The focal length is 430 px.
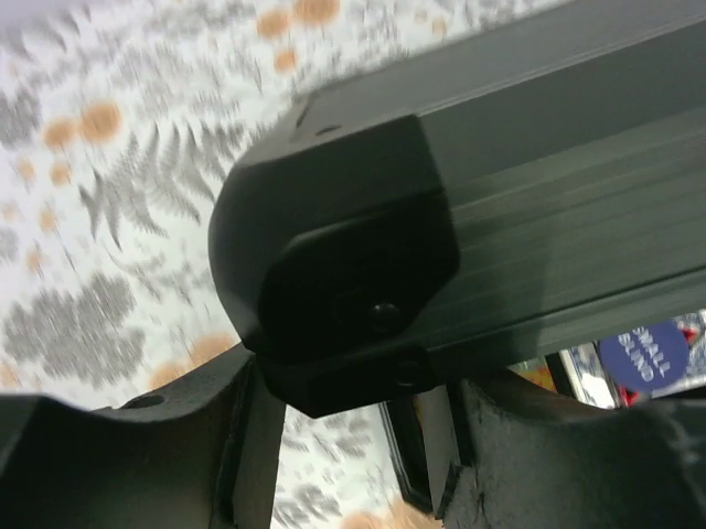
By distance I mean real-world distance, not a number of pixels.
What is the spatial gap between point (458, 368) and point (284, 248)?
44 mm

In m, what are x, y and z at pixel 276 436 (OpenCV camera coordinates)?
(-0.022, 0.046, 0.116)

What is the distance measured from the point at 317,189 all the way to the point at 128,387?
1.065ft

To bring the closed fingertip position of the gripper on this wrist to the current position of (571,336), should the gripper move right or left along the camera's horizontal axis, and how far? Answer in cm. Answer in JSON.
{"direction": "right", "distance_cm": 4.4}

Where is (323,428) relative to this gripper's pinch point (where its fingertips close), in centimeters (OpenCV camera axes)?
(-2.3, 9.4, 15.2)

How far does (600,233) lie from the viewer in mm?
74

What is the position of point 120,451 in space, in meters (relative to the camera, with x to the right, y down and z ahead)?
(-0.026, 0.020, 0.047)

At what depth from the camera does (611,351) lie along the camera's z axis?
0.24 m

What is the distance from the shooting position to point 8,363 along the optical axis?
349mm

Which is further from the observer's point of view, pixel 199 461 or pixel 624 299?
pixel 624 299

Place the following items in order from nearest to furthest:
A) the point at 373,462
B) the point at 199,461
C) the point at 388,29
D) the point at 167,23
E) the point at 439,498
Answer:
the point at 199,461 → the point at 439,498 → the point at 373,462 → the point at 388,29 → the point at 167,23

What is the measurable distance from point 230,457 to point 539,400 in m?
0.05

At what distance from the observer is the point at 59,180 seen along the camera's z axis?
1.232ft

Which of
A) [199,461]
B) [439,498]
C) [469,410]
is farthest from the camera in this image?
[439,498]

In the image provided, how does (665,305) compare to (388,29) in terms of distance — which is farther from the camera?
(388,29)

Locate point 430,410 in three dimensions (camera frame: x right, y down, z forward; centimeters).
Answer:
(1.9, 3.9, 11.7)

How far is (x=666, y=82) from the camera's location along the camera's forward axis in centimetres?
6.9

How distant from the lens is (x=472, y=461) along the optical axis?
78 mm

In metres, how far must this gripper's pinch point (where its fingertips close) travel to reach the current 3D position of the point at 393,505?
0.20

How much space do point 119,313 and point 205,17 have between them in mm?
270

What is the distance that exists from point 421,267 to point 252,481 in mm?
57

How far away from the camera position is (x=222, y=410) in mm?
74

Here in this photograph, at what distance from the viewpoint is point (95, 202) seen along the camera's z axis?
36.6 cm

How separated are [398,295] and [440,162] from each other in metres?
0.02

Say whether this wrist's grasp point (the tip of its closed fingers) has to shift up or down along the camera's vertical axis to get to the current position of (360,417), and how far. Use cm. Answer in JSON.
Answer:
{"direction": "down", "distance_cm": 8.5}

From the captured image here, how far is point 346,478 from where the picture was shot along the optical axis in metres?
0.29
